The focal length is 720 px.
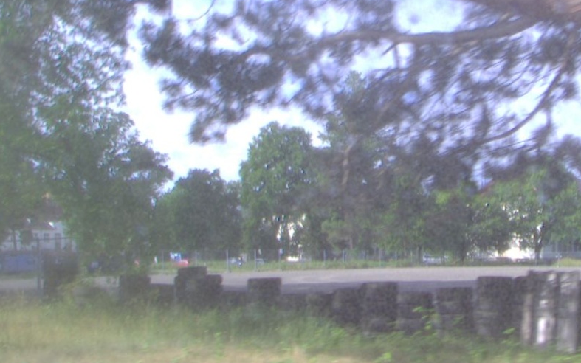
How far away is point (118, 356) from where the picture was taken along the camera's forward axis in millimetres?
9021

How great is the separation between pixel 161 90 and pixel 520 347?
5.88 meters

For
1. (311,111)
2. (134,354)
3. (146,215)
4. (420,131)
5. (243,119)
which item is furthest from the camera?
(146,215)

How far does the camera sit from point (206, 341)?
35.4 ft

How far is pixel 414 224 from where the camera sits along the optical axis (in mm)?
9948

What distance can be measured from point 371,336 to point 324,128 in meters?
3.39

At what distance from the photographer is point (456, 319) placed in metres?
11.0

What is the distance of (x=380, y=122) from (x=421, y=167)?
898 mm

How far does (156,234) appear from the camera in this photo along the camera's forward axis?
1532 cm

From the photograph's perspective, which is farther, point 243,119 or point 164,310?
point 164,310

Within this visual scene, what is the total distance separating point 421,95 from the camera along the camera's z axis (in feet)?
29.6

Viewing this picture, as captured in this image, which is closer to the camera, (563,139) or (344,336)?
(563,139)

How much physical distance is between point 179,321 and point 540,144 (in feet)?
21.8

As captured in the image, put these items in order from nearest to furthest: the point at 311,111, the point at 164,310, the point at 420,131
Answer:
the point at 420,131 < the point at 311,111 < the point at 164,310

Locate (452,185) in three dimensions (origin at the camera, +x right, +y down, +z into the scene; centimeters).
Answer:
(204, 4, 896)

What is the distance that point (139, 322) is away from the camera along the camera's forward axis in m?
12.2

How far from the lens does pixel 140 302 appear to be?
13944 millimetres

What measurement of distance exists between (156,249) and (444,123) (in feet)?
25.3

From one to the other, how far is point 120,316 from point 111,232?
7.52 ft

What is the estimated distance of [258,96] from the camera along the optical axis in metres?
11.0

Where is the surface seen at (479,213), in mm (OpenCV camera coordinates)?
(2426, 383, 9057)

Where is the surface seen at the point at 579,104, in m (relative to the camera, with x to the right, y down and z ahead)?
(4.18, -1.11, 10.16)

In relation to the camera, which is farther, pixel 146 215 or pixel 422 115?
pixel 146 215
